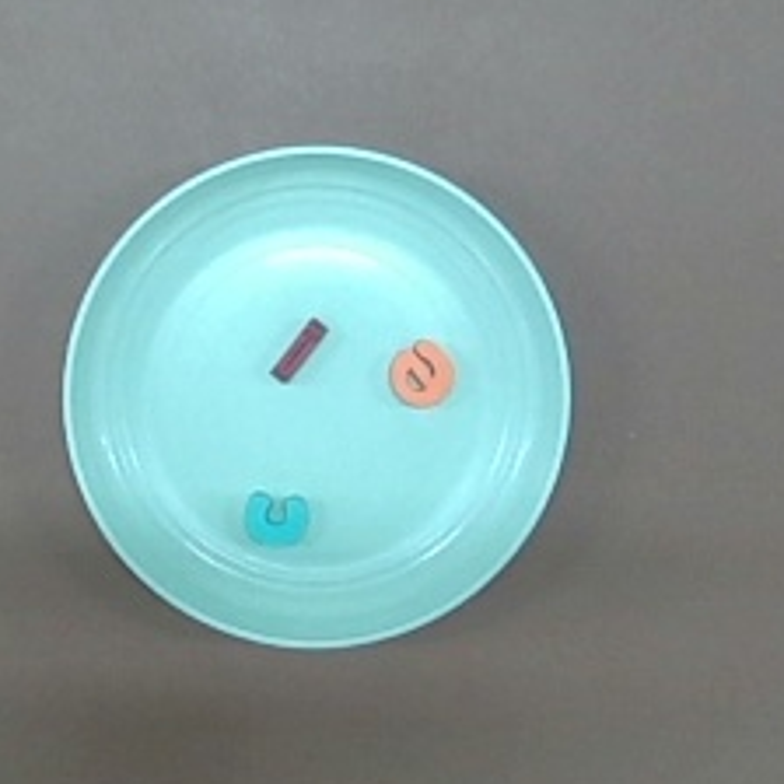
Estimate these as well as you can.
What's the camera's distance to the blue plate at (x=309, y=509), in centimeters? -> About 55.4 cm from the camera.
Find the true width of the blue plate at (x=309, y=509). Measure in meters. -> Best guess: 0.197 m.
